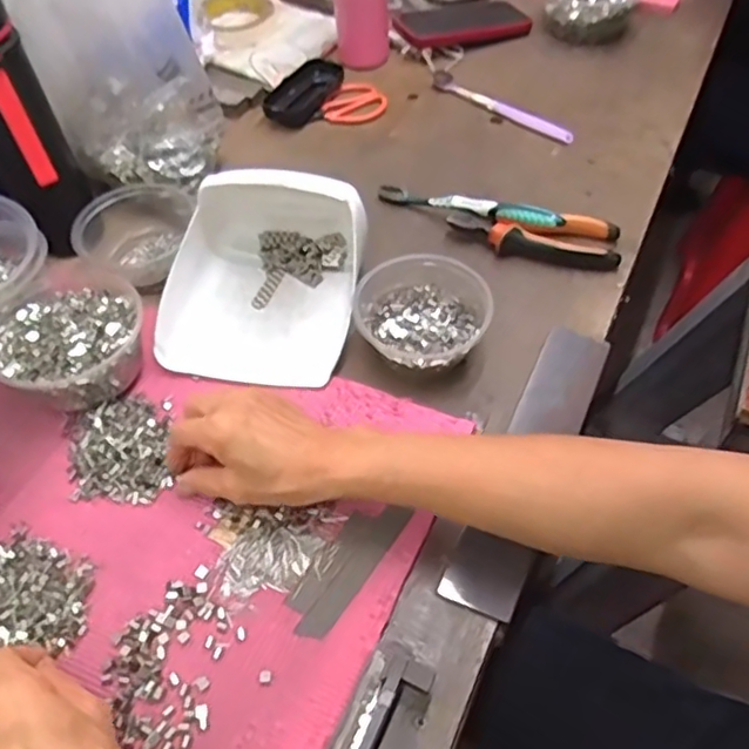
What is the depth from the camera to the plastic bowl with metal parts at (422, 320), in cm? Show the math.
Edges: (352, 312), (493, 312)
True size across the view ≈ 11.3 cm
Size in pixels = 493 - 352 = 141 px
Focal length ≈ 700 px
Distance = focal length × true size / size in pixels = 700 × 11.3 / 141 = 56.1 cm
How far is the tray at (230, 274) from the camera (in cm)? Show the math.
Edges: (285, 169), (245, 384)
True size across the view ≈ 17.9 cm
Size in pixels = √((285 - 245)² + (384 - 169)²) = 219 px
Distance = focal length × true size / size in pixels = 700 × 17.9 / 219 = 57.2 cm
